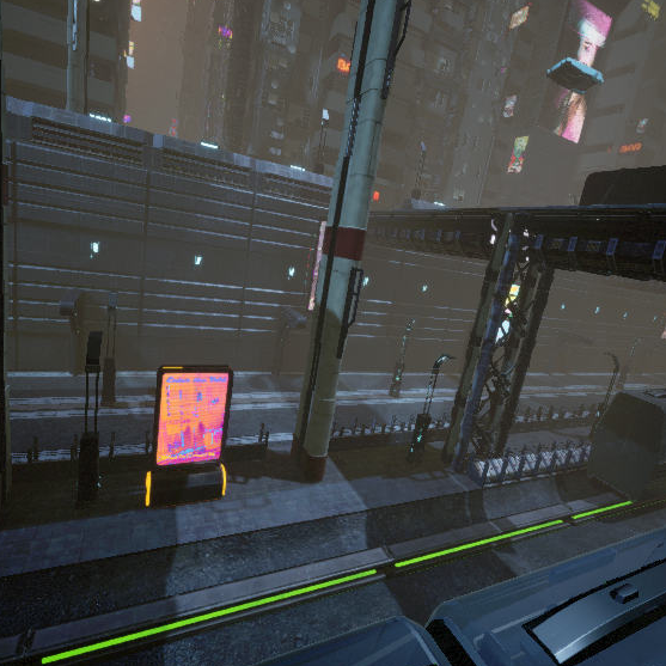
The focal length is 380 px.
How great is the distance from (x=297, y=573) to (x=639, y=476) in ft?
55.2

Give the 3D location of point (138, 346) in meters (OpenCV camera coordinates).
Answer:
(-12.02, 0.81, 23.44)

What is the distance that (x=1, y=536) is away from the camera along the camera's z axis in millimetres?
10888

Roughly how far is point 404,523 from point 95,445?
37.8 feet

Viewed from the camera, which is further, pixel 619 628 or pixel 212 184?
pixel 212 184

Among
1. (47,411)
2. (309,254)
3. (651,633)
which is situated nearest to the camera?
(651,633)

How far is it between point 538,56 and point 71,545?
61.5 metres

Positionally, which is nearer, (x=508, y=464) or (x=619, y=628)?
(x=619, y=628)

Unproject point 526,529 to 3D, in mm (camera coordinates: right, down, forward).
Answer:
(8244, 8355, 16531)

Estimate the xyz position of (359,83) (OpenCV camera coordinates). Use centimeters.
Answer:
(90, -866, 1315)

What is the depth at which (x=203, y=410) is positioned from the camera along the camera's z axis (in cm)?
2023

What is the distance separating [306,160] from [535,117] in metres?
29.9

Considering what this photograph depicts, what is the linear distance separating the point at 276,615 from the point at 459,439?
10.8 m

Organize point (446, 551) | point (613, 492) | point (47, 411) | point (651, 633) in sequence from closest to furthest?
1. point (651, 633)
2. point (446, 551)
3. point (47, 411)
4. point (613, 492)

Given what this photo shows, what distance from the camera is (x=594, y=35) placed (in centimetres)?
4886

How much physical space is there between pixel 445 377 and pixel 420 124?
25.8 m

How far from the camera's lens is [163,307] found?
23.3 m

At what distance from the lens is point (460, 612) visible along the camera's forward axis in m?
12.3

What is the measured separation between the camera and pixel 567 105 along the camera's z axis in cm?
7136

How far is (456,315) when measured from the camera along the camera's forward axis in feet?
110

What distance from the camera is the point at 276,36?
31380mm

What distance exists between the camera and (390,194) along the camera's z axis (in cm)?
4183
